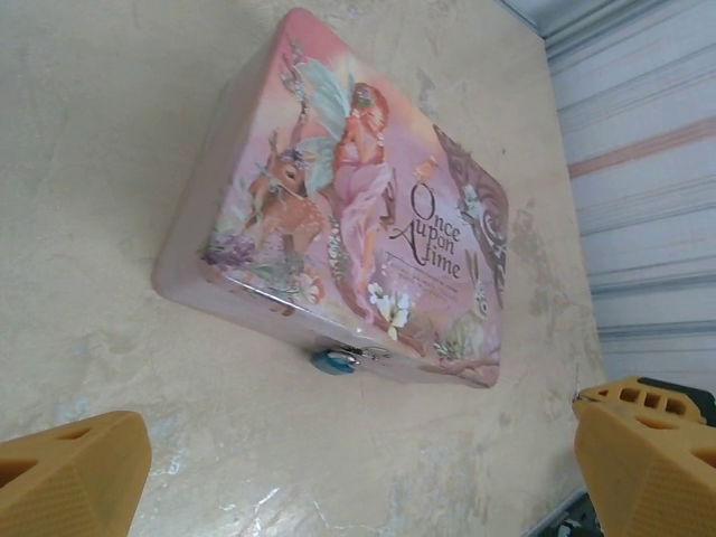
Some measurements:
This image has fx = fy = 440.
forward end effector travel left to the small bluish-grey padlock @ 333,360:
160 mm
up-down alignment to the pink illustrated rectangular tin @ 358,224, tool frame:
down 20 mm
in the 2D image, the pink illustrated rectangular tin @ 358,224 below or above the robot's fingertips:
above
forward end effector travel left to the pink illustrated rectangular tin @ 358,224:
175 mm
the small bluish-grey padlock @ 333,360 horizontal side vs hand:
left
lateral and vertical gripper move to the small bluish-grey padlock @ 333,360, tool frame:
left 15 mm; down 109 mm
